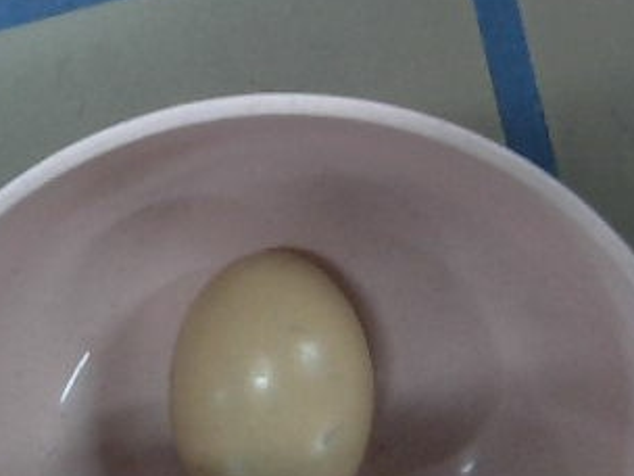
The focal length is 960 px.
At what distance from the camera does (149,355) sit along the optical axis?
21.7 centimetres

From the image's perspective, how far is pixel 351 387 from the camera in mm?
201

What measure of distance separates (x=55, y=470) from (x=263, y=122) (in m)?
0.102

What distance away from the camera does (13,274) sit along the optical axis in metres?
0.181

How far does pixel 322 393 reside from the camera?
0.648 ft

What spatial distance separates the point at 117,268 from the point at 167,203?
0.020 meters

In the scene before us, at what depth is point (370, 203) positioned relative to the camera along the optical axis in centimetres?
19.9

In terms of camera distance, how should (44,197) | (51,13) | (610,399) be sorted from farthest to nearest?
(51,13)
(610,399)
(44,197)

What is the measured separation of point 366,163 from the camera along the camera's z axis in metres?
0.181

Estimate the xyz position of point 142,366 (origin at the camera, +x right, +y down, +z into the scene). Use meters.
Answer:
(-0.039, 0.029, 0.217)

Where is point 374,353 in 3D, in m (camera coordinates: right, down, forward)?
(0.013, 0.026, 0.221)

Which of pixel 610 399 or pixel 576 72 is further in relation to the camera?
pixel 576 72

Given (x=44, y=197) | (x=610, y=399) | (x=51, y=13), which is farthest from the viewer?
(x=51, y=13)

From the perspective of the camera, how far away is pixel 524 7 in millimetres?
223

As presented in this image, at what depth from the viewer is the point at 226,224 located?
20.7 cm

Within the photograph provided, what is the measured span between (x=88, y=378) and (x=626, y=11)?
148mm

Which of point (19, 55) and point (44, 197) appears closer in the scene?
point (44, 197)

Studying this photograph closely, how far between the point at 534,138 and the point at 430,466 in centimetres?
7.8

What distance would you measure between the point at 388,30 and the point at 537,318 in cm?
7.2

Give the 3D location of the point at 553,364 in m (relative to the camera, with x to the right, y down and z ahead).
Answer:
(0.046, 0.025, 0.198)

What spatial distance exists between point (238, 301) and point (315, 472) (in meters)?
0.038

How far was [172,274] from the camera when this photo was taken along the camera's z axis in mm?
212
